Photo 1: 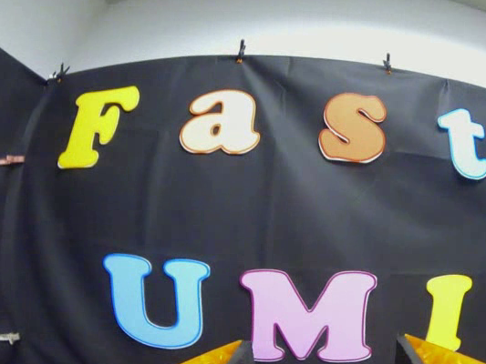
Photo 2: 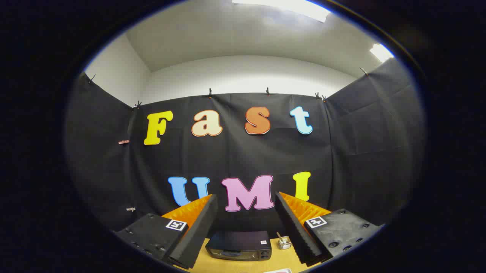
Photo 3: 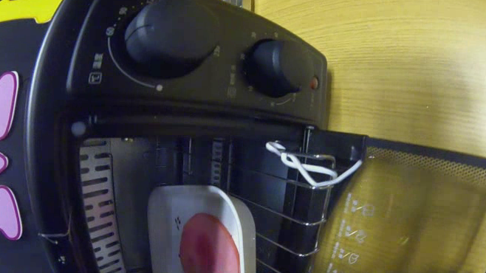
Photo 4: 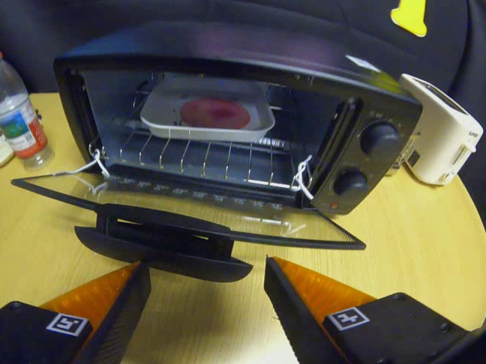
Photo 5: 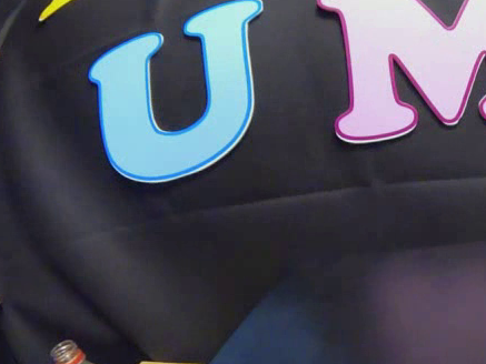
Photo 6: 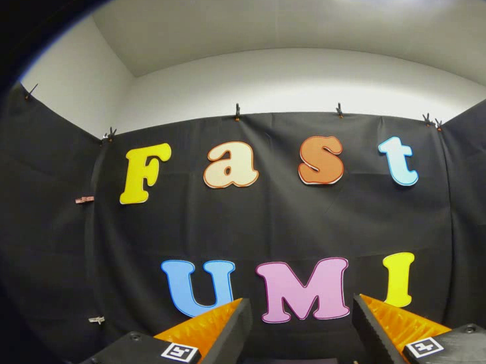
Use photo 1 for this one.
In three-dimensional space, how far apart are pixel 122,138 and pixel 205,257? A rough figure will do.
52 cm.
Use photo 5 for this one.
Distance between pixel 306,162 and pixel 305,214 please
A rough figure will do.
9 cm.
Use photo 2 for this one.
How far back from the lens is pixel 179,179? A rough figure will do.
72 cm.
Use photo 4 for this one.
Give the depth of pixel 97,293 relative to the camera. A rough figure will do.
9 cm.
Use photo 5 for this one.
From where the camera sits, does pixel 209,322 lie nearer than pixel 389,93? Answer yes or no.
No.
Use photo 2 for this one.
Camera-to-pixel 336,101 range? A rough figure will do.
84 cm.
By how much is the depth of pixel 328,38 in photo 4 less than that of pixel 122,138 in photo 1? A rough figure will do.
42 cm.
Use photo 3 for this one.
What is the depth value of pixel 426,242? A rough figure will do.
11 cm.
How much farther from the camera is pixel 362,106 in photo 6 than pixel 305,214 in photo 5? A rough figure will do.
40 cm.
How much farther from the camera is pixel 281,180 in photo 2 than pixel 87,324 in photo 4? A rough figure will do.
70 cm.
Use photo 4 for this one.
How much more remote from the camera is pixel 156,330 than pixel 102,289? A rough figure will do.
6 cm.
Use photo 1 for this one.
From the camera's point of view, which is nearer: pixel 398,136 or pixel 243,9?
Pixel 398,136.
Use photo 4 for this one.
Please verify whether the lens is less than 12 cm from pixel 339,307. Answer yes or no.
Yes.
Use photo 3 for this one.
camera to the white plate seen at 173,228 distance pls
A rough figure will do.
20 cm.
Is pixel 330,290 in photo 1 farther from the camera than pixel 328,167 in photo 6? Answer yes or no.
No.
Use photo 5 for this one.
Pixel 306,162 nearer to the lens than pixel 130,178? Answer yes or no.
Yes.
